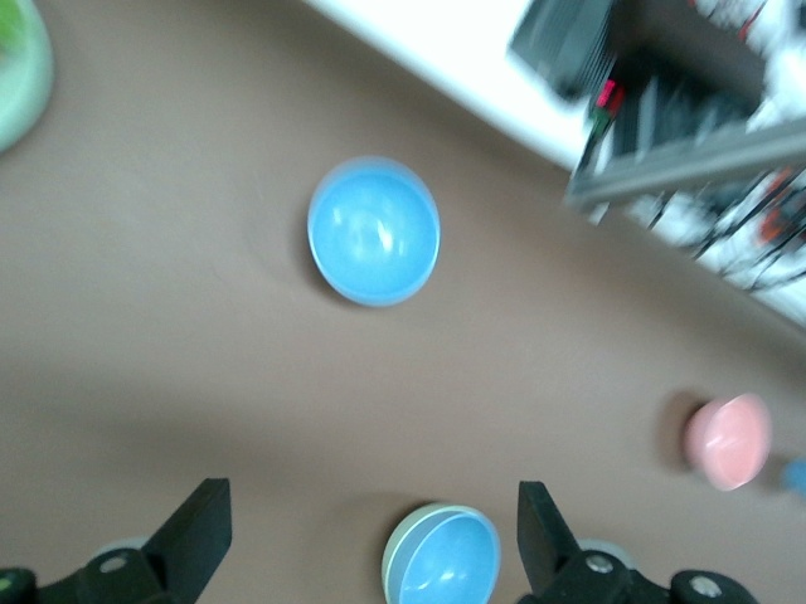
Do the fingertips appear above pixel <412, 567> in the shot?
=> Yes
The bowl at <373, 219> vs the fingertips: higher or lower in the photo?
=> Higher
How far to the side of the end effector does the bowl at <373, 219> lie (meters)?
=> Left 0.027 meters
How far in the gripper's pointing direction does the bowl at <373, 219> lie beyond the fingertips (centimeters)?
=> About 38.0 centimeters
